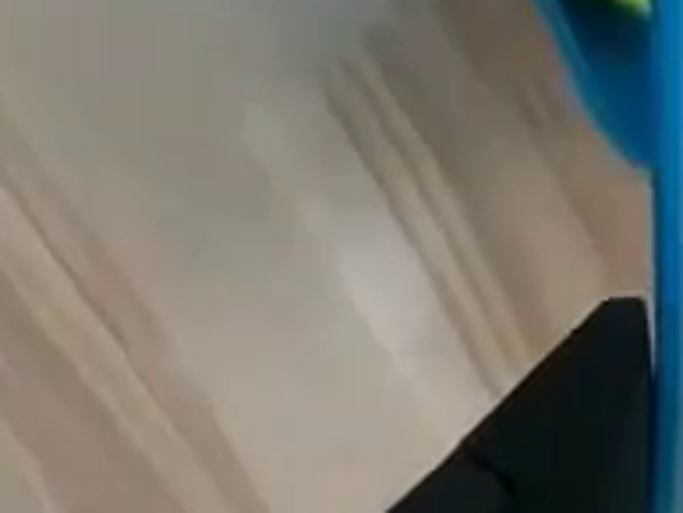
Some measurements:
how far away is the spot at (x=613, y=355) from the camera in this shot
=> Roughly 9.0 cm
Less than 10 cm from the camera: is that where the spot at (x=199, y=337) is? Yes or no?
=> No
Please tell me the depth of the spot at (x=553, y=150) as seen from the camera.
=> Roughly 23.0 cm
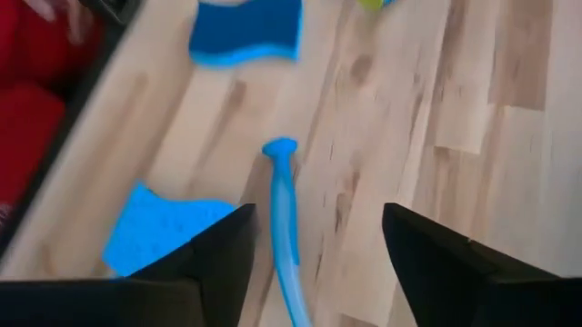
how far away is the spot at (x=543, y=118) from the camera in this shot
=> Roughly 23.7 cm
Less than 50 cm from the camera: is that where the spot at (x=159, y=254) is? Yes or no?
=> Yes
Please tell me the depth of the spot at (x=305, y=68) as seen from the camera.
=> Roughly 27.6 cm
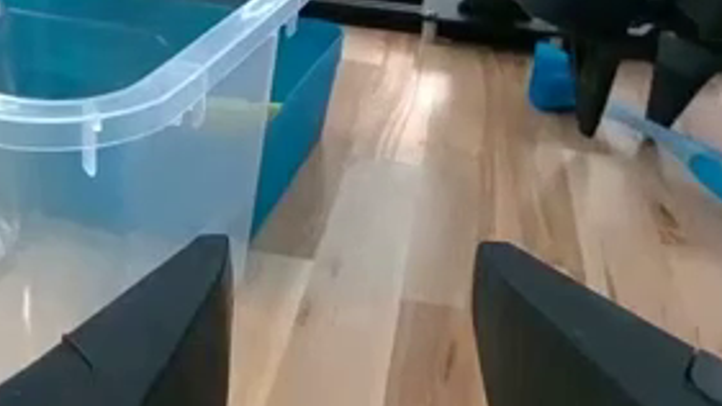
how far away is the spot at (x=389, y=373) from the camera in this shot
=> Roughly 33.1 cm
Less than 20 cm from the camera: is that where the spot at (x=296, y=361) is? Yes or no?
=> No
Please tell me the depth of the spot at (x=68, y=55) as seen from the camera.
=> Roughly 38.0 cm
